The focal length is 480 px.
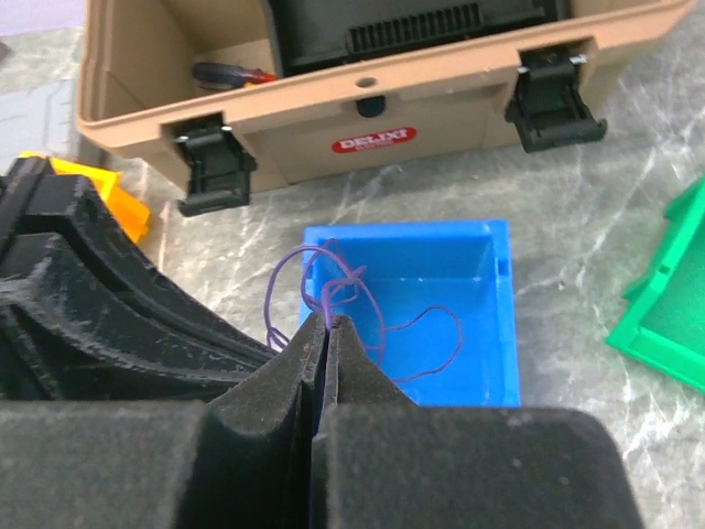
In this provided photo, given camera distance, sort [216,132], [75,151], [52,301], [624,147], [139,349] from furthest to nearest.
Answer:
[75,151] > [624,147] > [216,132] > [139,349] > [52,301]

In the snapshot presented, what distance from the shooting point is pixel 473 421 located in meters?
0.033

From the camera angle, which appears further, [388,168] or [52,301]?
[388,168]

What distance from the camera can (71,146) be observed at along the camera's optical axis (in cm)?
51.7

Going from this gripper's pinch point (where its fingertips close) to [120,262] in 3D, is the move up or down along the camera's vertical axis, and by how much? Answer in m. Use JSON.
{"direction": "up", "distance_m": 0.018}

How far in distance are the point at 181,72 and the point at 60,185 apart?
1.437 ft

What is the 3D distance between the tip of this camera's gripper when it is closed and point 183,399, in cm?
5.9

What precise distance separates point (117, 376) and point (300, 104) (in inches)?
9.65

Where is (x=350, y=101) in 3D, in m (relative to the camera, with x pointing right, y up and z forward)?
(-0.001, 0.124, 0.364)

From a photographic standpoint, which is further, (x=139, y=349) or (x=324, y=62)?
(x=324, y=62)

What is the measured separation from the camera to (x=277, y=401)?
0.257ft

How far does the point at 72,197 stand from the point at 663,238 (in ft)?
1.545

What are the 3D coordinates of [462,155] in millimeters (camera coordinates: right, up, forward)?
(112, 112, 492)

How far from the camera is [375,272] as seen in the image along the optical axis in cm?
44.2

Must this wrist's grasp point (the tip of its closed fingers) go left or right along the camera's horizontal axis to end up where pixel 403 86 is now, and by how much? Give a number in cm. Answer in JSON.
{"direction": "right", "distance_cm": 4.2}

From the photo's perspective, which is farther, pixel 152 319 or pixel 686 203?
pixel 686 203

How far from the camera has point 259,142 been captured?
0.400 meters

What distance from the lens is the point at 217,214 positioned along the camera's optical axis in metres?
0.515

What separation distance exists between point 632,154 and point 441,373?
28.4cm

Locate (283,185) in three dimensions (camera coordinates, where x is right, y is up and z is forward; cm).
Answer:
(-7.3, 8.3, 50.4)

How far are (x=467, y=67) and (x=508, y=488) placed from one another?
1.092 ft

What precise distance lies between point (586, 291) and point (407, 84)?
0.254m

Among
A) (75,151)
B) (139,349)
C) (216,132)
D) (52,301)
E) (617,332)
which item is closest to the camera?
(52,301)

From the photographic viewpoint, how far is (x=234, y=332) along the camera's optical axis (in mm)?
175

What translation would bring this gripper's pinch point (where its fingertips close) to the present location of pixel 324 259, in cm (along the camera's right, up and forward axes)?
(-1.5, 2.2, 22.7)

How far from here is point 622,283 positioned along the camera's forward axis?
433 mm

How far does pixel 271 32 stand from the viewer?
1.478ft
